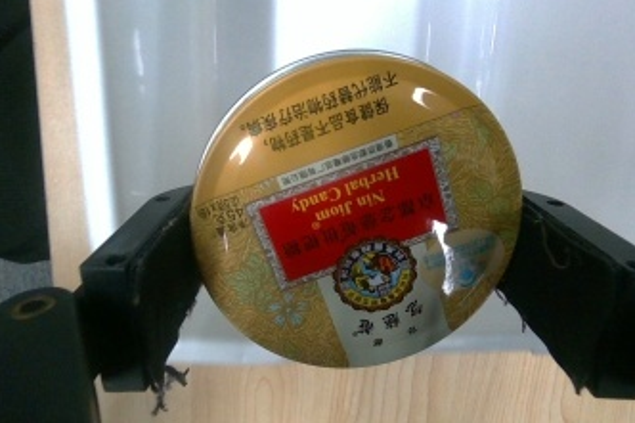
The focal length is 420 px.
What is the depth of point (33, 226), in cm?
26.1
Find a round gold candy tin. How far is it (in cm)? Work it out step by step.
Position in the image: (356, 201)
Endpoints: (192, 209), (519, 209)
Span in the image = 519 - 192 = 327 px
Physical span ≈ 6.5 cm
Distance from the camera = focal length × physical span / span in the image = 420 × 6.5 / 327 = 8.3 cm
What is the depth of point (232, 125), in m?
0.08
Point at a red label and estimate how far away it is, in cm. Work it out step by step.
Position in the image: (381, 201)
Endpoints: (272, 246), (438, 184)
Span in the image = √((438 - 272)² + (246 - 184)²) = 177 px
Physical span ≈ 3.4 cm
Distance from the camera = focal length × physical span / span in the image = 420 × 3.4 / 177 = 8.1 cm
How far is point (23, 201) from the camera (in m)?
0.26
